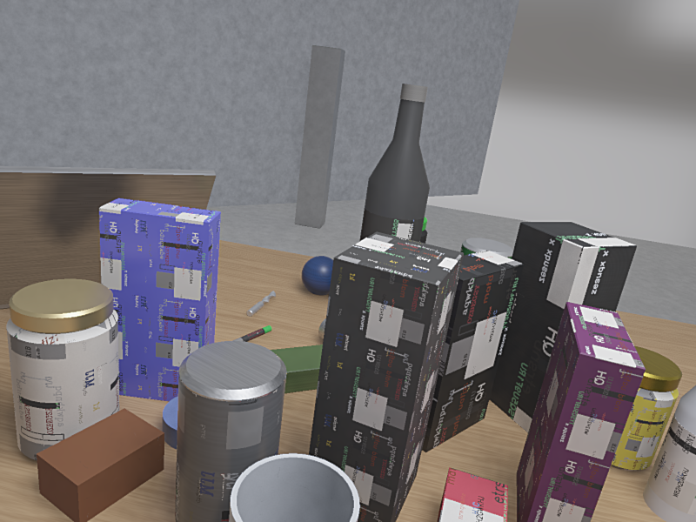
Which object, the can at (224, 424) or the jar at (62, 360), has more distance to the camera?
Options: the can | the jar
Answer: the jar
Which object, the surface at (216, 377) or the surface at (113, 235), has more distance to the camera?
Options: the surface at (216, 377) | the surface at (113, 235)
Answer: the surface at (113, 235)
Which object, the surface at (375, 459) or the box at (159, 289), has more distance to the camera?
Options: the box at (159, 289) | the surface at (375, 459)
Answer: the box at (159, 289)
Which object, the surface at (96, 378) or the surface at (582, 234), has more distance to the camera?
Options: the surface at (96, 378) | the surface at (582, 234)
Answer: the surface at (582, 234)
